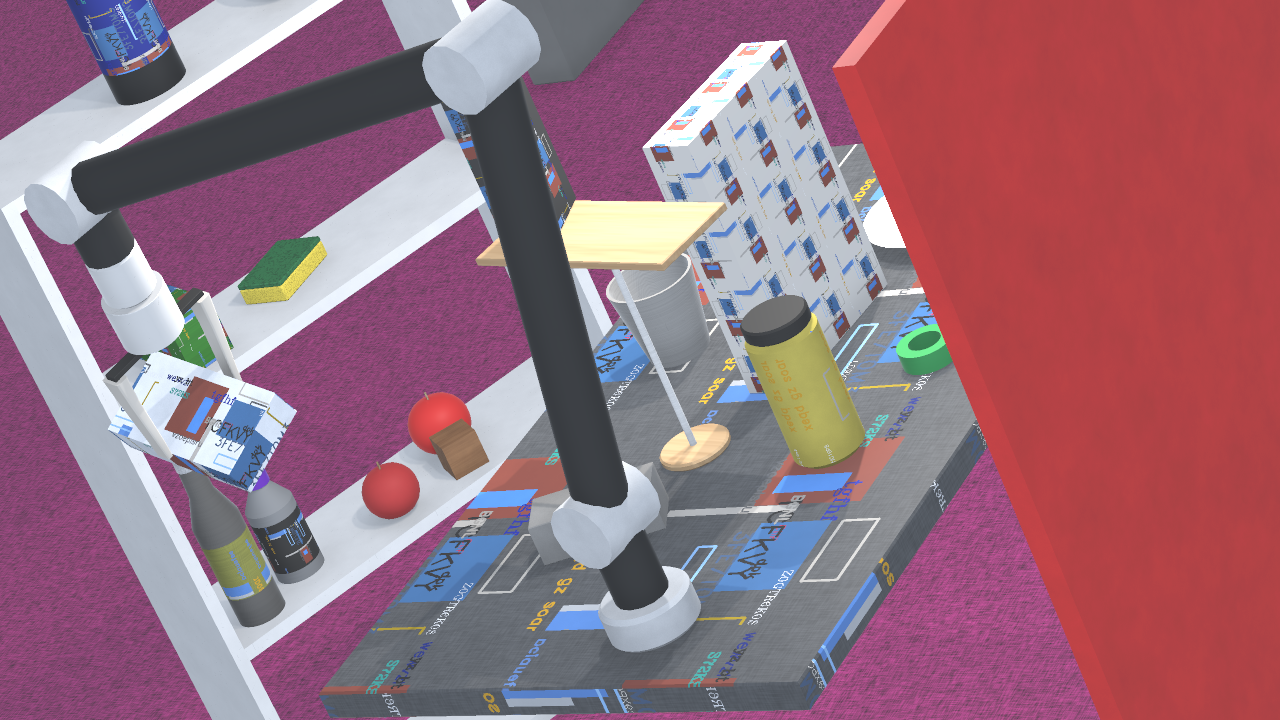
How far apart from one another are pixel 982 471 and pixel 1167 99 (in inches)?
79.50

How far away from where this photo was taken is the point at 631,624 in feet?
12.424

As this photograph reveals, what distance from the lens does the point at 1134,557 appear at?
11.597 feet

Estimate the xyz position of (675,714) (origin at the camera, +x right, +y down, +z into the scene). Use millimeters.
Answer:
(43, 431, 5398)

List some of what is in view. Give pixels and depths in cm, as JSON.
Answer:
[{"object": "jar", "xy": [802, 382], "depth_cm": 390.9}]

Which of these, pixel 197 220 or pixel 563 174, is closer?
pixel 563 174

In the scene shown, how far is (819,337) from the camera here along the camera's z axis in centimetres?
391.2

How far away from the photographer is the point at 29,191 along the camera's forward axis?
390.1 cm

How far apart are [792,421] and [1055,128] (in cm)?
55.0

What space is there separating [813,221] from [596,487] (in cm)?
49.5

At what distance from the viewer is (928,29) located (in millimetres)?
3325

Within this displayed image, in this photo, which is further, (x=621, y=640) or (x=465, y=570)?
(x=465, y=570)

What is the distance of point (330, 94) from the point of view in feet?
11.857

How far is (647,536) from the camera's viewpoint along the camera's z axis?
149.45 inches

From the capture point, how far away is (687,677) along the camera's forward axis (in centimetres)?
374.1

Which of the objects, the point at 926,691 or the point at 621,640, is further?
the point at 926,691

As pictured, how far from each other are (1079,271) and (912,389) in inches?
21.50

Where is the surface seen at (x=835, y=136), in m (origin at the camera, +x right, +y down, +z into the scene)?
(0.292, -0.334, 6.623)
